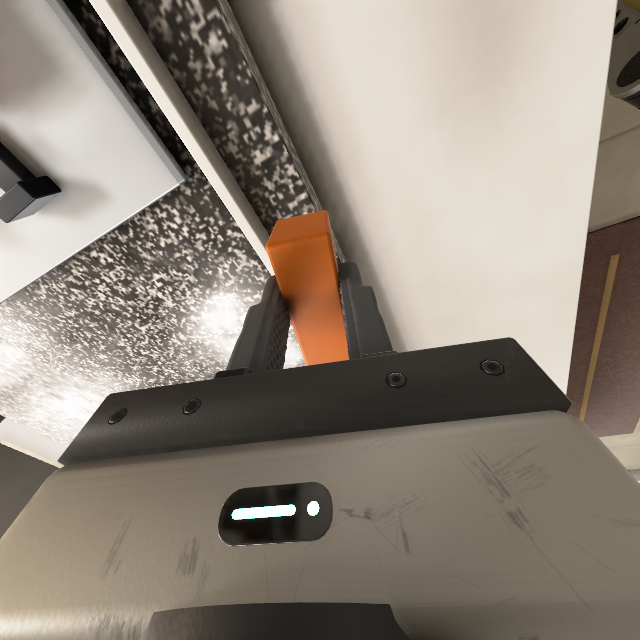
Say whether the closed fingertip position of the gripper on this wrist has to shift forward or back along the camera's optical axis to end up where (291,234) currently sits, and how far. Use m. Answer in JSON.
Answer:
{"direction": "back", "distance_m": 0.031}

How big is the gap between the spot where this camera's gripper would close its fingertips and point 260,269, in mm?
173

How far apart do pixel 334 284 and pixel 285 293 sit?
0.082ft

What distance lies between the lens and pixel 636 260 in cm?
115.6

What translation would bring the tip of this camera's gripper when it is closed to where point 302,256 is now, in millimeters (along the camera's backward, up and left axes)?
(33, 8, 5)

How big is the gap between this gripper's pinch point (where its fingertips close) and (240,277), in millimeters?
191

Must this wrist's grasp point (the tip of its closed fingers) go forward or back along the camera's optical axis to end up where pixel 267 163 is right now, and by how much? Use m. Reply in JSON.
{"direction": "forward", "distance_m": 0.085}

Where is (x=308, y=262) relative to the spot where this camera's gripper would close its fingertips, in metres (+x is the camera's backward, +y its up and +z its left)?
(0.031, 0.006, 0.002)

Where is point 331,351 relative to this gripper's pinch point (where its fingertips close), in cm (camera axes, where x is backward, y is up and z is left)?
(-0.3, -4.0, -1.0)

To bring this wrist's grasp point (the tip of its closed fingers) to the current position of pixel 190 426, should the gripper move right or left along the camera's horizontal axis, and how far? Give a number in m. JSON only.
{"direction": "left", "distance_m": 0.027}

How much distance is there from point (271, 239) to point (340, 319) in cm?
5.4

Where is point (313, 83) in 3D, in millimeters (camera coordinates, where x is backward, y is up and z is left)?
(-226, 206, 6)

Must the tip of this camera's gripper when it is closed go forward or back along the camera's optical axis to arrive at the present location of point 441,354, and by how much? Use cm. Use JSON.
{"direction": "back", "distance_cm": 8.9}

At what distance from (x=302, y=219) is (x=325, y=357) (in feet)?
0.261

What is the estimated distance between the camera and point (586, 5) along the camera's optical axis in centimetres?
18.8

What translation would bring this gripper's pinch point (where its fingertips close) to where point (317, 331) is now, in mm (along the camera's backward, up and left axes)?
(6, -28, -2)

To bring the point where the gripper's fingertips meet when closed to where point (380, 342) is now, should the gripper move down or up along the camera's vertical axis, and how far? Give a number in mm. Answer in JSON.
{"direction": "down", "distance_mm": 29}

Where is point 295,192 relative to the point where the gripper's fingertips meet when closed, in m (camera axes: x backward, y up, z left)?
(-0.099, 0.102, 0.020)

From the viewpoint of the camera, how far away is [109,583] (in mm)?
39

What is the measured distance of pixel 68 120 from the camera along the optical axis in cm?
21.8
